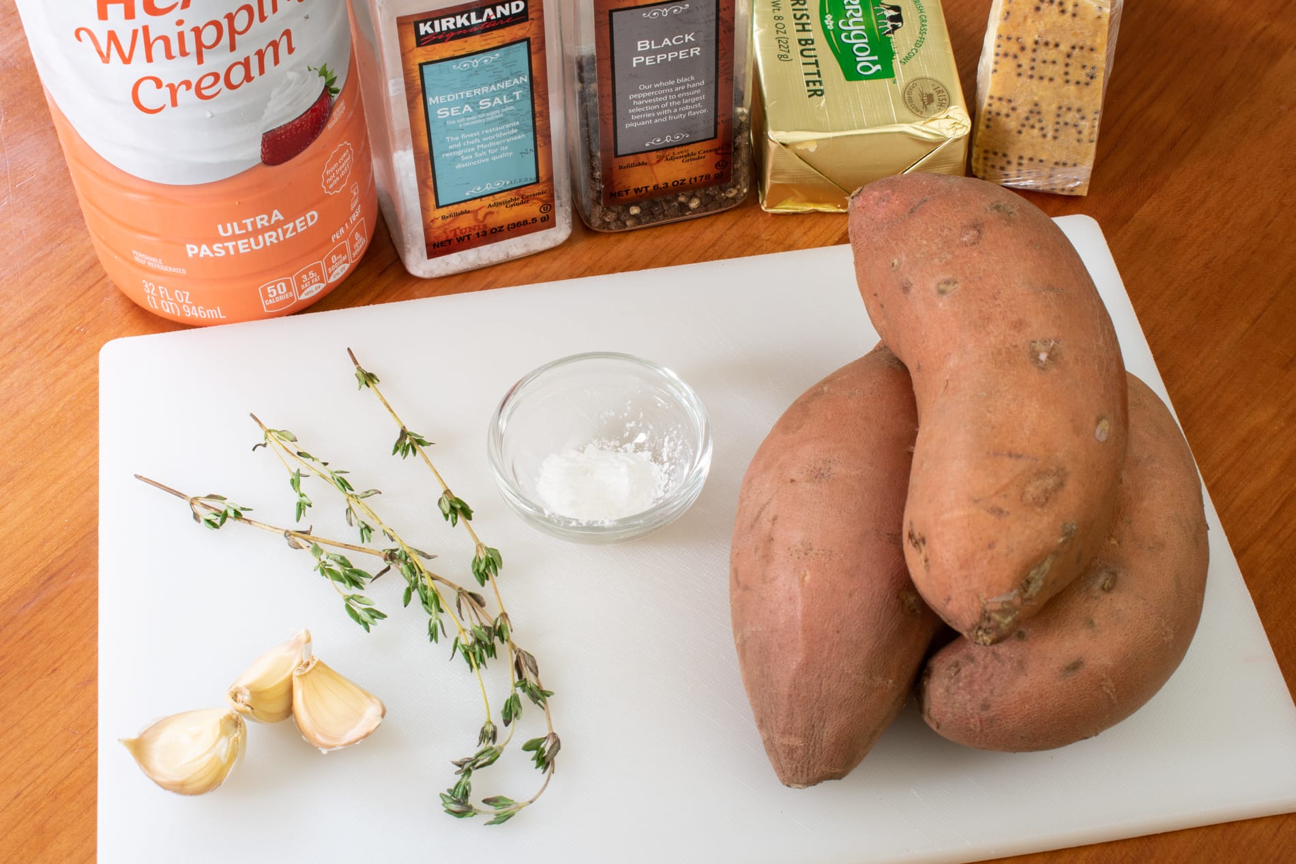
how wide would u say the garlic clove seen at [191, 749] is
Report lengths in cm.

The garlic clove seen at [191, 749]: about 2.3 centimetres.

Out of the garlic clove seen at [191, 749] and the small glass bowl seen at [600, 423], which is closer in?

The garlic clove is nearer the lens.

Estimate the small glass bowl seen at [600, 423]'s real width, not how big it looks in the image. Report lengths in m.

The small glass bowl seen at [600, 423]: about 0.071 metres.

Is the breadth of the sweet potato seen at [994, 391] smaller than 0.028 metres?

no

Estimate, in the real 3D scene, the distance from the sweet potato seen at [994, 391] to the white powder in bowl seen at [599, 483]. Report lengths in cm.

The distance is about 14.8 centimetres.

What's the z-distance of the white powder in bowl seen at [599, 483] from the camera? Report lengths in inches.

Maybe 24.0 inches.

